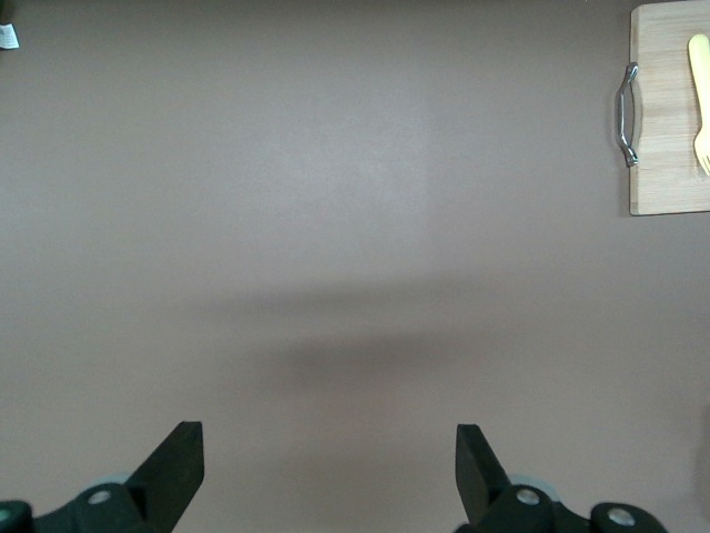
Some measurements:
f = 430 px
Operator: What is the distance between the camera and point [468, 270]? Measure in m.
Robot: 0.534 metres
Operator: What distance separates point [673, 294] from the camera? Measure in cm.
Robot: 54.2 centimetres
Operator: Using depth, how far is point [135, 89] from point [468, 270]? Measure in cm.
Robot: 45.3 centimetres
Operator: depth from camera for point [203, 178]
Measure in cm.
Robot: 51.5 centimetres
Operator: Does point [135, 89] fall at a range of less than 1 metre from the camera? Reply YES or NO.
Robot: YES
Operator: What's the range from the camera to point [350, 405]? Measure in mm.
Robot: 553 millimetres
